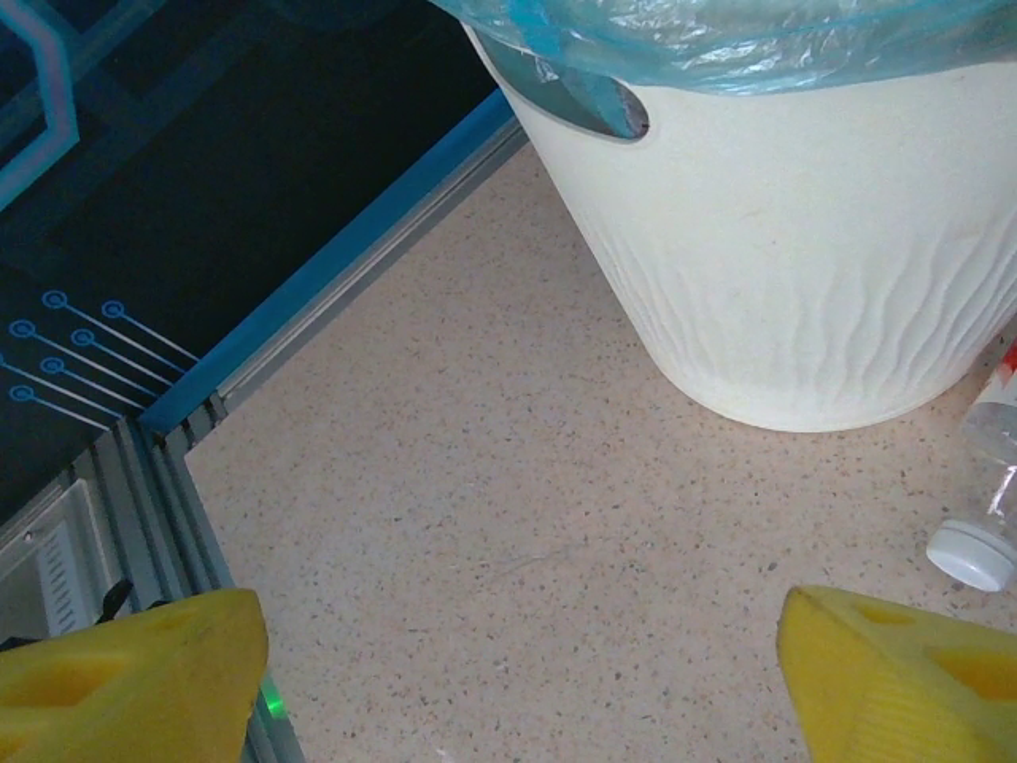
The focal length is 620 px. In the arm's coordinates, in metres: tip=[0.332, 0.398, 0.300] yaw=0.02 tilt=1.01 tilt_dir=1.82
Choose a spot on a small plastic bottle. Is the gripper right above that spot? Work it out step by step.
Small plastic bottle: at (973, 547)
Where the gripper would land: (709, 701)
Offset right in the picture ≈ 0.127 m
Offset up in the picture ≈ 0.056 m
Picture right, in the arm's axes = (cos(yaw), sin(yaw)) = (cos(0.02), sin(0.02)) = (1.000, 0.020)
Picture up, in the arm's axes = (-sin(yaw), cos(yaw)) = (-0.020, 1.000)
Move = offset right × picture right + offset up × picture up = 0.127 × (1.000, 0.020) + 0.056 × (-0.020, 1.000) = (0.126, 0.059) m
Target = tip + move = (0.332, 0.398) + (0.126, 0.059) = (0.458, 0.457) m
Distance to move = √(0.126² + 0.059²) = 0.139 m
Lined up (within 0.02 m)? 0.139 ≥ 0.02, so no
